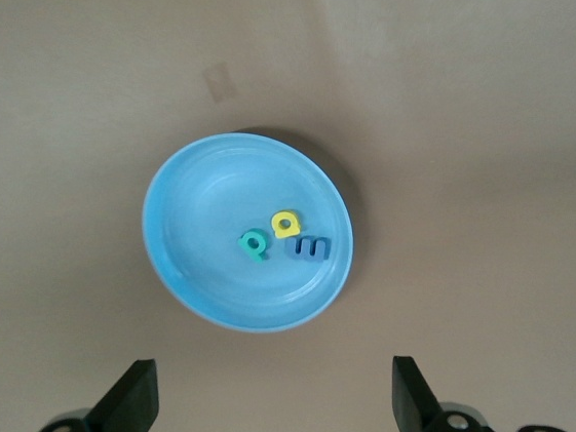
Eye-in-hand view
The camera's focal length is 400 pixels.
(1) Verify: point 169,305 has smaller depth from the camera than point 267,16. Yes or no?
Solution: no
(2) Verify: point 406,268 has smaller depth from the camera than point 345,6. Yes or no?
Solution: no
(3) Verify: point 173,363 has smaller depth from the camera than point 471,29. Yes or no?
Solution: no
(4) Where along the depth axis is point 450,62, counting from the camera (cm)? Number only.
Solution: 30.6
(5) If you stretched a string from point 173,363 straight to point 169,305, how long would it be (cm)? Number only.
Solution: 8.0
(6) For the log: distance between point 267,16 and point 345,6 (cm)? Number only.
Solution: 6.2
